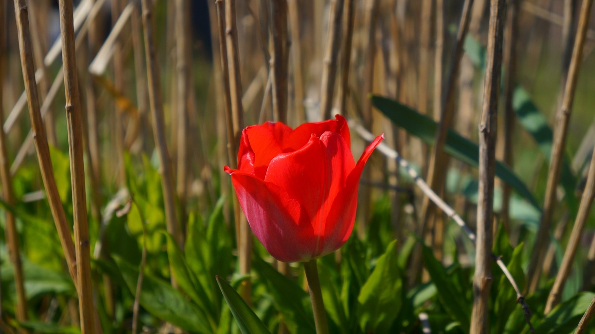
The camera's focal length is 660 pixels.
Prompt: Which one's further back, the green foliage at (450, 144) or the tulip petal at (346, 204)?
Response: the green foliage

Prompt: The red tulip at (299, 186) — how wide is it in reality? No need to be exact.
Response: 5 cm

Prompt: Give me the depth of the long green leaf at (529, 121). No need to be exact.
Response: 42 cm

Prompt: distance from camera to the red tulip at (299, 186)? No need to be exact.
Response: 26 cm

